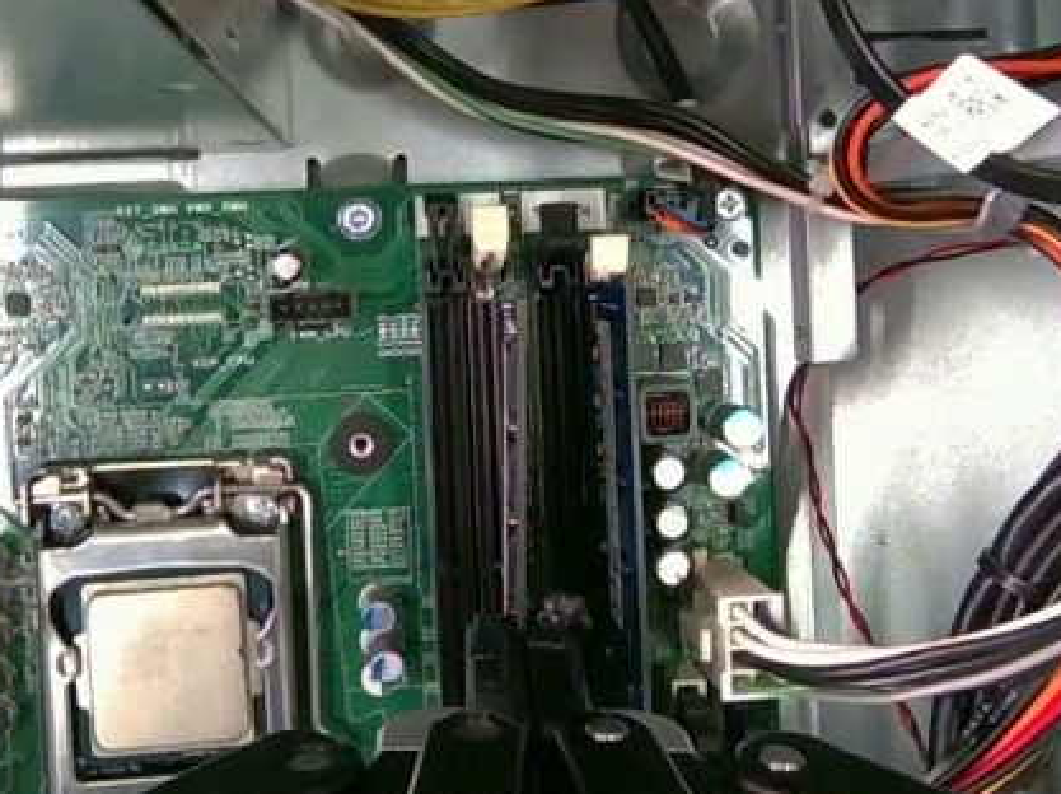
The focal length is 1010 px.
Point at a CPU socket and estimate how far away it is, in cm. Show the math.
Pixel: (176, 604)
Opposite edges: (42, 642), (313, 620)
Size in the image = sqrt((313 - 42)^2 + (642 - 620)^2) = 272 px
Physical size: about 4.9 cm
Distance from the camera = focal length * physical size / size in the image = 1010 * 4.9 / 272 = 18.2 cm
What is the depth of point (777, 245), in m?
0.205
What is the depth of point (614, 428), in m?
0.176
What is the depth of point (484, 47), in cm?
20.4
